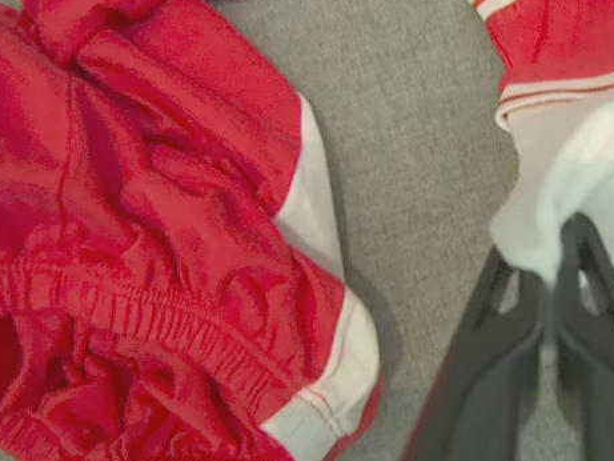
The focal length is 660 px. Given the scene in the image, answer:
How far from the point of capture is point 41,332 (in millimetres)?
255

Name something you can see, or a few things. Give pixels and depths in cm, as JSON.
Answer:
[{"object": "crumpled red shorts", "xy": [57, 232], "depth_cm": 24.4}]

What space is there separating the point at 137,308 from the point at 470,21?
153 mm

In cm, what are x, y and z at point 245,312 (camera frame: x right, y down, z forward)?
(-1.7, 2.5, 22.0)

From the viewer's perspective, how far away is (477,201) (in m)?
0.235

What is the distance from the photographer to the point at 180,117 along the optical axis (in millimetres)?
243

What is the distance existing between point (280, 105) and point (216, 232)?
5.9cm

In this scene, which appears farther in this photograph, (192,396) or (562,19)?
(192,396)

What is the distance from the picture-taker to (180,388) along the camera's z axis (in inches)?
9.24

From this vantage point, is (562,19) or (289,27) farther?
(289,27)

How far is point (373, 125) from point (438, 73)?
0.032 meters

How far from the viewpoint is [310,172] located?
0.778 ft

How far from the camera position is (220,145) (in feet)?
0.785

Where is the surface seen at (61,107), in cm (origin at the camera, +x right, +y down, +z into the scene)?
(-7.1, -3.8, 22.5)

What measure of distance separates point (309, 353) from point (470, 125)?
0.325 feet

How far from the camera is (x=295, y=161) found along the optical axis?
0.235m

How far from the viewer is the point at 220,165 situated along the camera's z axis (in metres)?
0.241
